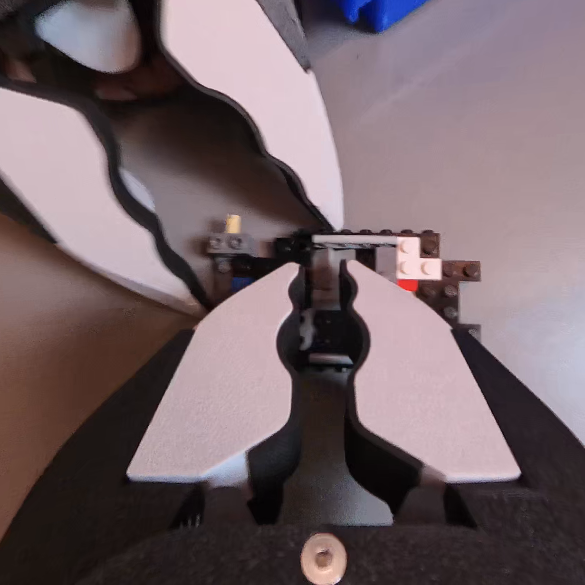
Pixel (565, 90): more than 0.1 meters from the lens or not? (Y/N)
Y
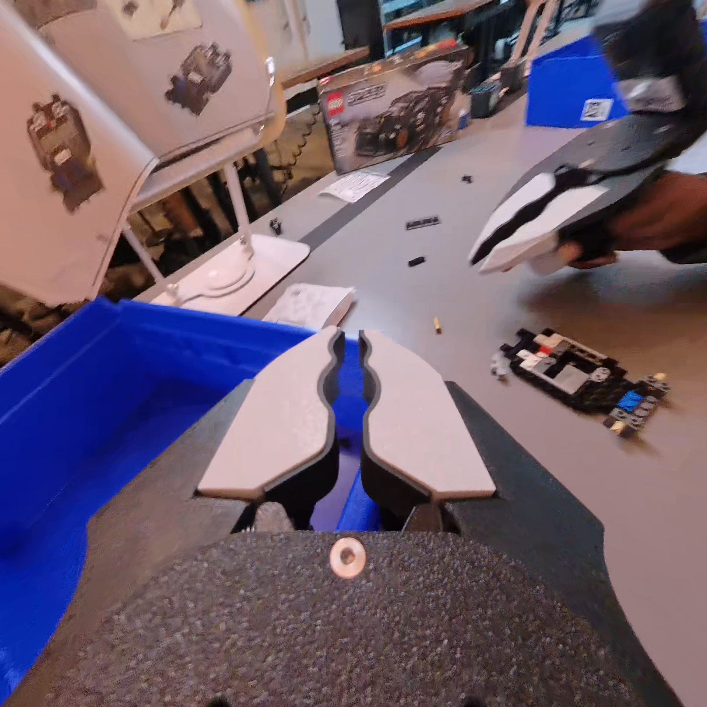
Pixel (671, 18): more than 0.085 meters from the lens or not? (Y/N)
Y
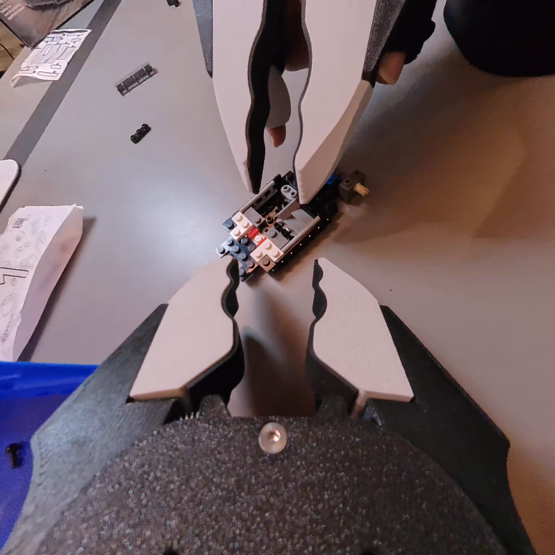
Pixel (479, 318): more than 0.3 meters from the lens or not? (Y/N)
N
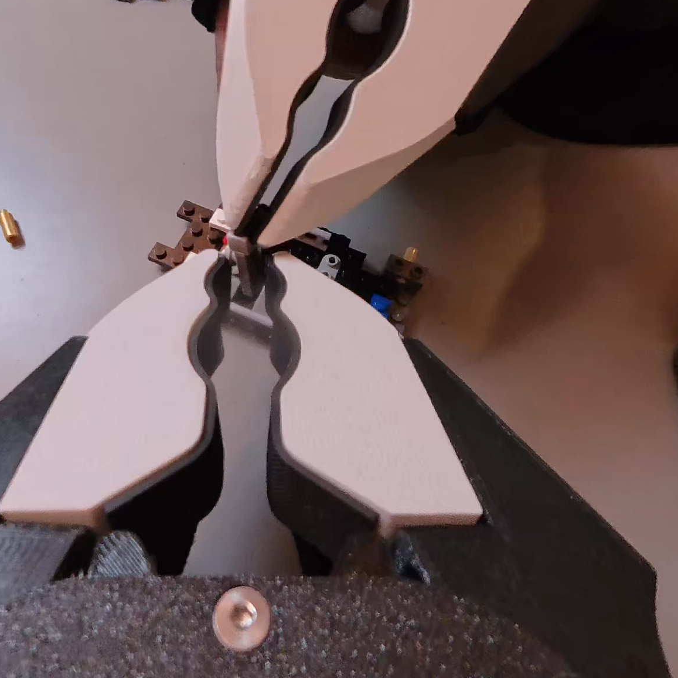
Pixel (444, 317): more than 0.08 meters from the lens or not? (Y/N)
Y
